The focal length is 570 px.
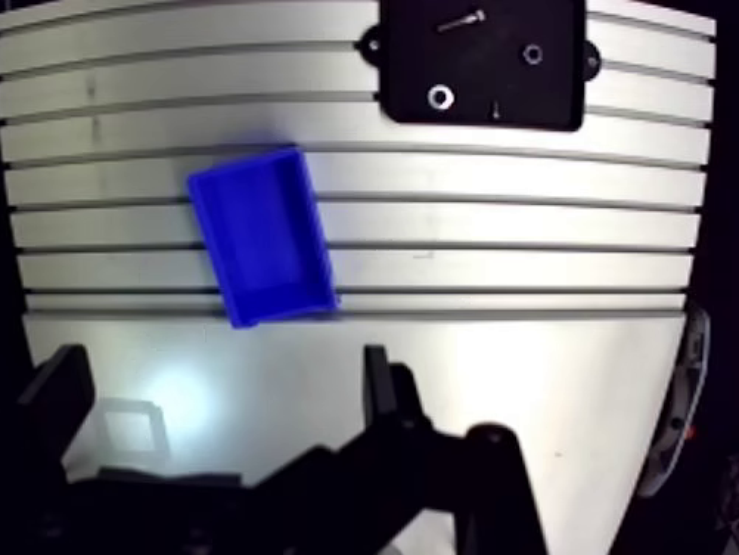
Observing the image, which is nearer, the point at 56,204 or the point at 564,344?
the point at 56,204

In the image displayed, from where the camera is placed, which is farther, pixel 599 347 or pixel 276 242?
pixel 599 347

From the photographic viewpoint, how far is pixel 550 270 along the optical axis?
59.7cm

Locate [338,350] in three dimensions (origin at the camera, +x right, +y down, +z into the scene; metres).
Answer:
(-0.033, 0.078, 0.604)

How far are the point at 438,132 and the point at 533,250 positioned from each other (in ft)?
0.535

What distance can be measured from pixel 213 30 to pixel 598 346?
0.541 m

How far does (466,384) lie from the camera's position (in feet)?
2.063

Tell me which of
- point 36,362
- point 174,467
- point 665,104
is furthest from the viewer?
point 174,467

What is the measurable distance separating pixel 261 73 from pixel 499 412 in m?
0.459

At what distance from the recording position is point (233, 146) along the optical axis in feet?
1.770

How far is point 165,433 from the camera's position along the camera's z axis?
638mm

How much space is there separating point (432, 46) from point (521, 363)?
357 millimetres

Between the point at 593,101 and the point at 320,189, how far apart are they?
29.9cm

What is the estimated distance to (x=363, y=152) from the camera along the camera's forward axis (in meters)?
0.546

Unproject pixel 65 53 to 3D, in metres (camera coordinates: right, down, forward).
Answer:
(-0.308, -0.234, 0.488)

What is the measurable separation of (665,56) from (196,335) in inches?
23.57

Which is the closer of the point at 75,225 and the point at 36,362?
the point at 75,225

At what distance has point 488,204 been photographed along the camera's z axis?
57.1 cm

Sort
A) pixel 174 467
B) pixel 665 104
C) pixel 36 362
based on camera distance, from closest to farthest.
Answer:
pixel 665 104 → pixel 36 362 → pixel 174 467

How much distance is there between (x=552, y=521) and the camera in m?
0.720

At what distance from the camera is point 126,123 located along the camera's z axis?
20.45 inches

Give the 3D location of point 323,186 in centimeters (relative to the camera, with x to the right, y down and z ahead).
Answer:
(-4.5, -9.0, 55.6)

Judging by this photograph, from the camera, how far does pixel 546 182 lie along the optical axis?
0.563m
